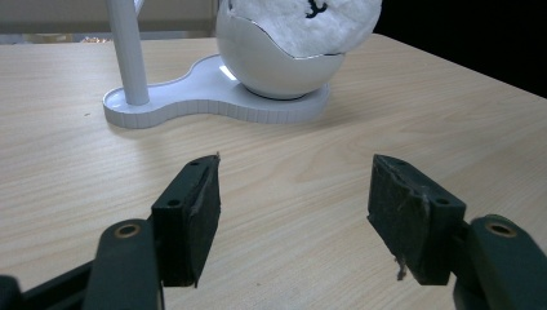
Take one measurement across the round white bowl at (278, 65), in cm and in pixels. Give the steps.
Actual size ≈ 10.9 cm
Edges: (218, 45), (324, 82)
Size in pixels = √((324 - 218)² + (82 - 45)²) = 112 px
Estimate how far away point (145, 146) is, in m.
0.225
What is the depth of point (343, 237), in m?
0.183
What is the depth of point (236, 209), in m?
0.188
